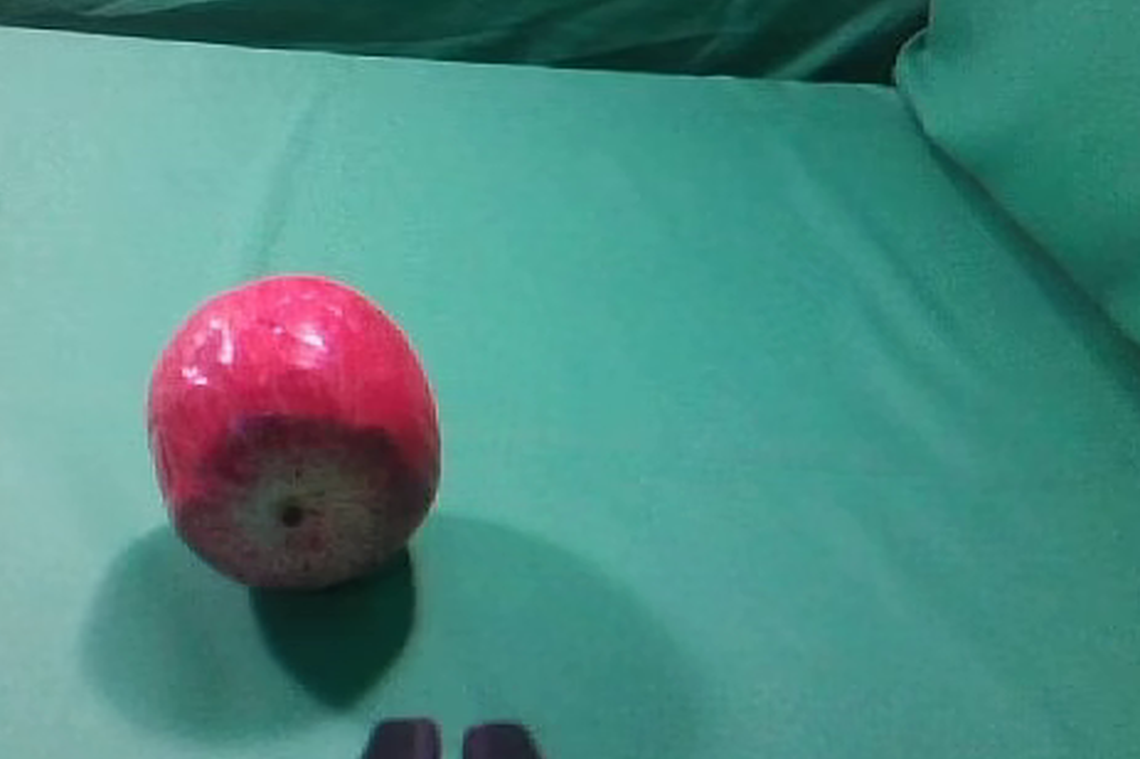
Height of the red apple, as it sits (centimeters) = 7.8
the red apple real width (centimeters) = 7.2
